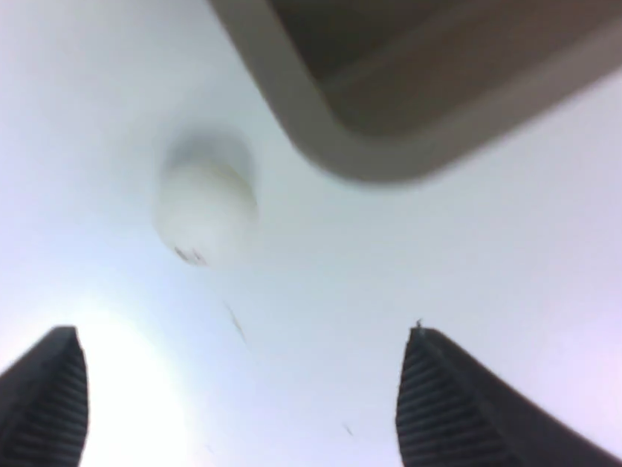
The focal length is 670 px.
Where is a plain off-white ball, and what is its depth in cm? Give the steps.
Location: (206, 205)
Edge pixels: (154, 214), (258, 214)
Span in the image = 258 - 154 = 104 px
Physical span: about 4.3 cm
Depth = focal length * physical span / span in the image = 670 * 4.3 / 104 = 27.7 cm
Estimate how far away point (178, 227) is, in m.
0.272
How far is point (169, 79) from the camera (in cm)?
27.5
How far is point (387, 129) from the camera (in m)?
0.207
